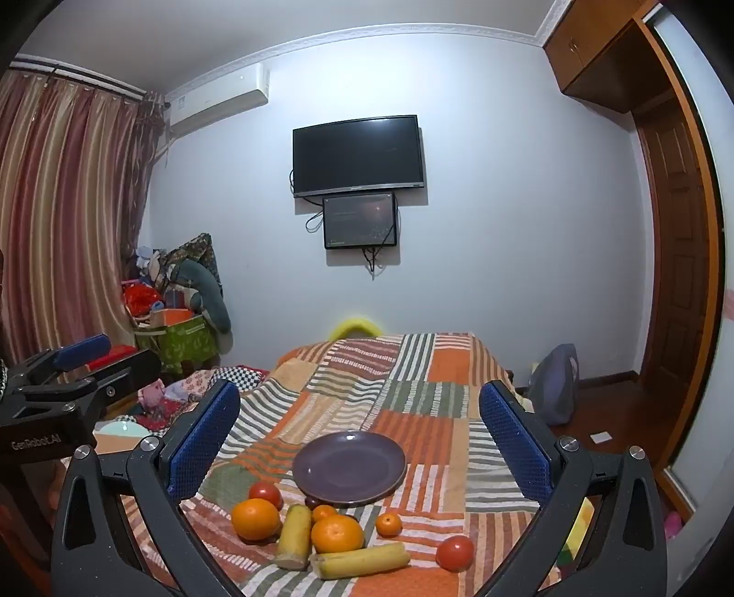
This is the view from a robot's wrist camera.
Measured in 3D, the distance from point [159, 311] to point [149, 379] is 145.2 centimeters.
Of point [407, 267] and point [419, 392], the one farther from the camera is point [407, 267].
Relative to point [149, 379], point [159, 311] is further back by 111.6 centimeters.
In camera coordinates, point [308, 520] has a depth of 29.1 centimeters.
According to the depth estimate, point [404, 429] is 54.8 centimeters from the camera.
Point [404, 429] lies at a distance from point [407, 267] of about 111.2 centimeters.
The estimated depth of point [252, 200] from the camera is 162.1 centimeters.
